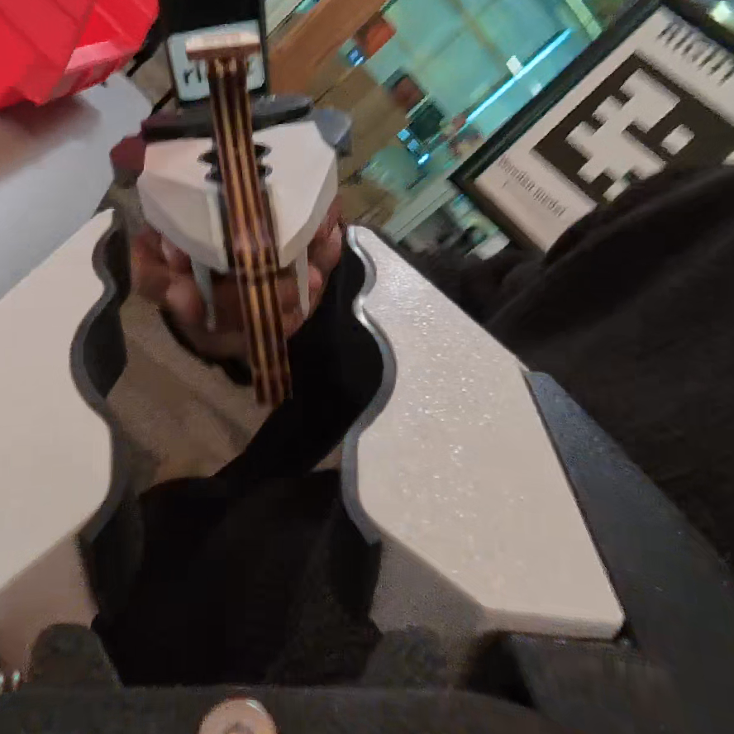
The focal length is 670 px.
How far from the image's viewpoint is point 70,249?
0.11 metres

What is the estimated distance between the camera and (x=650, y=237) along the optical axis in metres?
0.33

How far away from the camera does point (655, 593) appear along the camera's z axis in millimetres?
74

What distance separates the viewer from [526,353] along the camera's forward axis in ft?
1.05

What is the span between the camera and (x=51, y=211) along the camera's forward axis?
1.087ft

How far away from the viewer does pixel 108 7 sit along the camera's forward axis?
0.47 meters

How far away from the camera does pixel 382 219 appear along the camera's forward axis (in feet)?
15.22

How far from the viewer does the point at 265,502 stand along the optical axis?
0.30 metres
